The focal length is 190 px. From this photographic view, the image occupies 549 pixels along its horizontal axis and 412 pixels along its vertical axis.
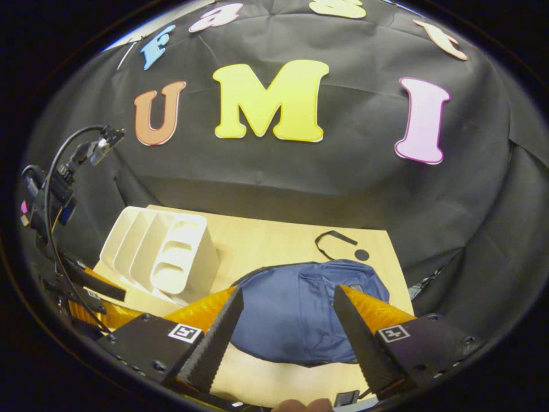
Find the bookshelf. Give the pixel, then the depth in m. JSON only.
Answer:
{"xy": [163, 254], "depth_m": 0.359}

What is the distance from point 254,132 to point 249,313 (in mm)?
557

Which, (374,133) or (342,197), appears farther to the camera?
(342,197)

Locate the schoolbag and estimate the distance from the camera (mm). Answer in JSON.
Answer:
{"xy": [295, 312], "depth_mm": 370}

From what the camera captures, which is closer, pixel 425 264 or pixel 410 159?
pixel 410 159

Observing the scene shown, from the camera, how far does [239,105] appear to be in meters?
0.471

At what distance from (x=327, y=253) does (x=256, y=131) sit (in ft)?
1.601

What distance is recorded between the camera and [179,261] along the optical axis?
35.5cm

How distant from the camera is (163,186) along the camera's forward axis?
0.688 meters

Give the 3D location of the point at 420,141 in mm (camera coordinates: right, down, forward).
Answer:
(415, -220, 382)

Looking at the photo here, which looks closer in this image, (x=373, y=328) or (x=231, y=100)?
(x=373, y=328)

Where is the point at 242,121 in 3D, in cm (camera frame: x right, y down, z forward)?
(-10.1, -28.8, 50.2)

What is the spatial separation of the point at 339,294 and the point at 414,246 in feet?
2.445

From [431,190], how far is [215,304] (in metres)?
0.693

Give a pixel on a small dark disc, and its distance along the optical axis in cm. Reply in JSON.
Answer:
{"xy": [361, 254], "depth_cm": 55.0}

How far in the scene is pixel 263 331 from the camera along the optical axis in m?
0.326

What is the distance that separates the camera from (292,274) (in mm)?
459

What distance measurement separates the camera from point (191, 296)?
0.342 m

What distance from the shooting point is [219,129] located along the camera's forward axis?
52.9 cm

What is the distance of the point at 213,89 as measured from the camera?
1.481ft
